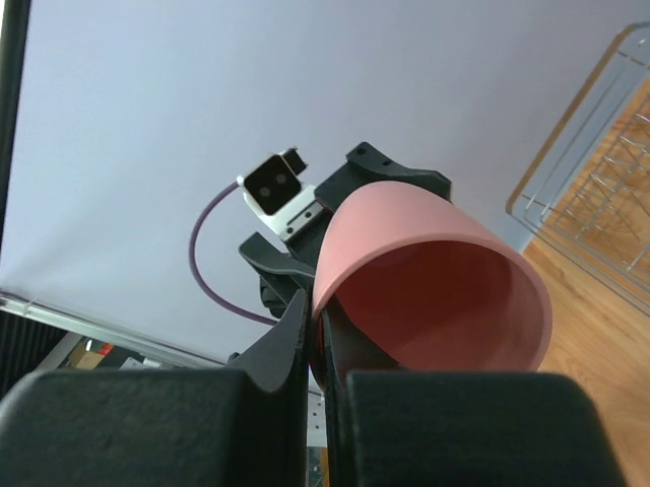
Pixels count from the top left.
extra camera distance the spot at pixel (495, 211) compared to the spot at pixel (102, 76)	11.7 centimetres
depth of the spot at pixel (206, 137)	70.9 centimetres
the spot at pixel (169, 159) camera distance	72.4 centimetres
sensor-to-spot at pixel (120, 331) distance	87.9 centimetres
measured depth of the spot at pixel (151, 151)	71.7 centimetres
the spot at pixel (23, 115) z-depth	68.5 centimetres
